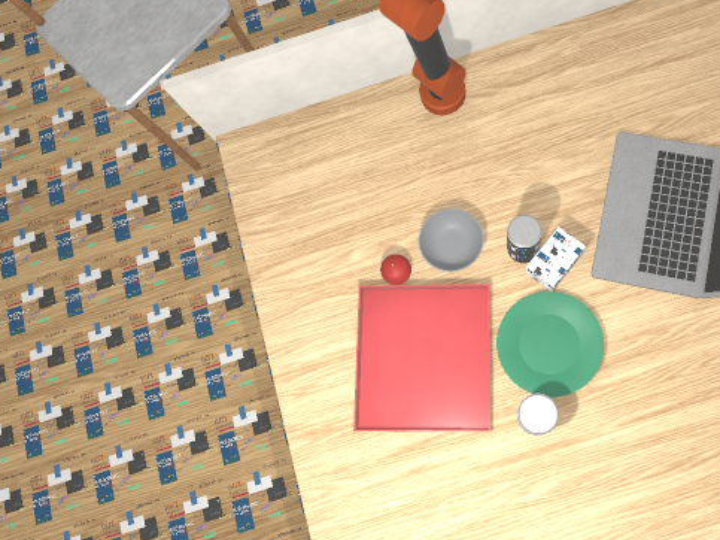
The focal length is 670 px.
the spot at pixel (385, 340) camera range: 1.36 m
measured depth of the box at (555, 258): 1.28 m
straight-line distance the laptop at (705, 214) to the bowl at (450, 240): 0.52 m
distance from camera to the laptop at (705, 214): 1.27 m
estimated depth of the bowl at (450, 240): 1.38 m
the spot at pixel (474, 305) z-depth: 1.34 m
